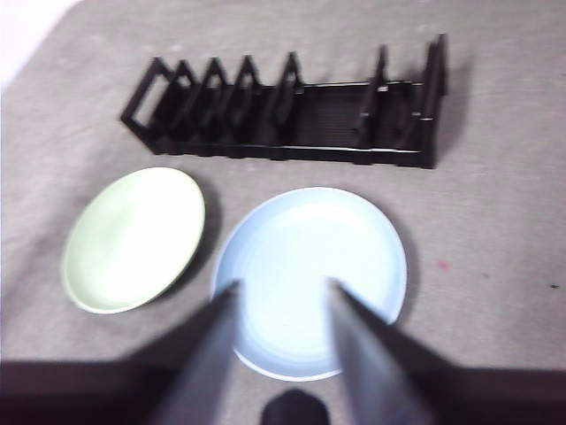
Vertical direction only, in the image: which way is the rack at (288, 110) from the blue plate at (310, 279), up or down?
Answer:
up
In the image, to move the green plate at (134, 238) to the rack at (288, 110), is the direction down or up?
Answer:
up
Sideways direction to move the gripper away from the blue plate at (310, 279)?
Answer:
left
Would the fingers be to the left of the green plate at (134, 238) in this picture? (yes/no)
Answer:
no
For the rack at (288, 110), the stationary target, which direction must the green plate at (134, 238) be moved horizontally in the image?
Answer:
right
